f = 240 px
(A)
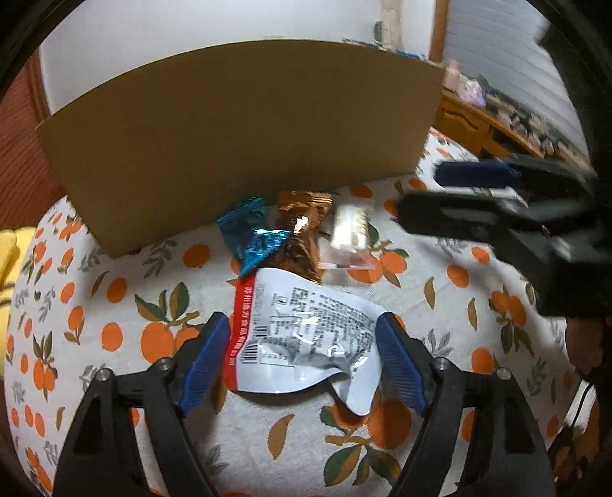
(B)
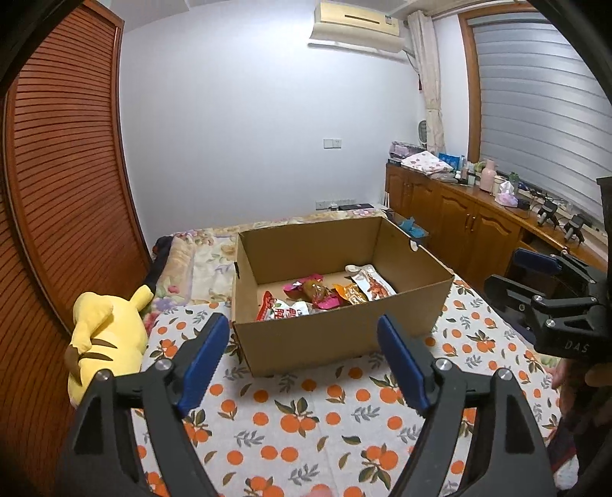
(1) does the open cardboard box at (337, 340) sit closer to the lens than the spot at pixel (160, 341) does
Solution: yes
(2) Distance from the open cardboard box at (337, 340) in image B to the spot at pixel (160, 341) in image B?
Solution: About 12.1 inches apart.
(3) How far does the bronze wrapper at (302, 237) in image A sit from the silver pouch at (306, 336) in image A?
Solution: That's roughly 2.1 inches.
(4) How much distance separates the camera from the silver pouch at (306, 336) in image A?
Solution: About 3.6 inches.
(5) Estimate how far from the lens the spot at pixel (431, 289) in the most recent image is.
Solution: I'd say 11.0 inches.
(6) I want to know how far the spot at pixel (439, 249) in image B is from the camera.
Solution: 65.3 inches, roughly.
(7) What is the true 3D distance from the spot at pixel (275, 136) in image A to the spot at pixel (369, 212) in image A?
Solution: About 3.5 inches.
